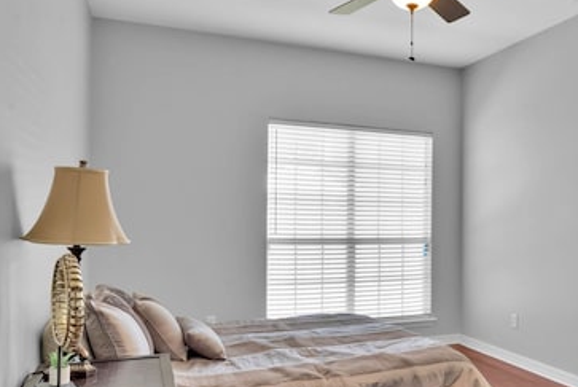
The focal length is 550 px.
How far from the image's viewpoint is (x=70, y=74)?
3486mm

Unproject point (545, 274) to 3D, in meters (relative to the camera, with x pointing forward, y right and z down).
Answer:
(4.21, 2.09, 0.66)

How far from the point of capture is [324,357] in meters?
3.03

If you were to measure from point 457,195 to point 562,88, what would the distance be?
65.1 inches

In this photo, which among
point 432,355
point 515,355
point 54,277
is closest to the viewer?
point 54,277

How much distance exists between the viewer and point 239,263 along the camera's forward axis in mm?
4793

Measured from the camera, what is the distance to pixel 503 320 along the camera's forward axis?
4709 mm

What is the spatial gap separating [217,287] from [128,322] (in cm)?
204

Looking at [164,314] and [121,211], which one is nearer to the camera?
[164,314]

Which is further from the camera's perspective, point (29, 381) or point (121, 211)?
point (121, 211)

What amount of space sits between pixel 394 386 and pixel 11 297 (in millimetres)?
1769

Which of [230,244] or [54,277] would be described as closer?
[54,277]

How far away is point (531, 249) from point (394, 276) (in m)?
1.37

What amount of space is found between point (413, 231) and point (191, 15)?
2756 mm

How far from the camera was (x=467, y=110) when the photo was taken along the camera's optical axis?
5.39m

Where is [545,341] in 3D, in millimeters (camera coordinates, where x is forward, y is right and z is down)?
(4167, 2078, 1206)

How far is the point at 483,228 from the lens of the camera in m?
5.05

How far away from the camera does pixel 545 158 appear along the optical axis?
4.27 metres

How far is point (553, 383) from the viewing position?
3984 millimetres

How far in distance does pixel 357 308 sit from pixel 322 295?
39cm

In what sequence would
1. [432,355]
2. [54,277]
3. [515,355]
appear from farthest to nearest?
[515,355], [432,355], [54,277]

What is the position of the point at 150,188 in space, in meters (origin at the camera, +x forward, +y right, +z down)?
(4.65, -1.08, -0.03)

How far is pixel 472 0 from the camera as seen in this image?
3.79 metres
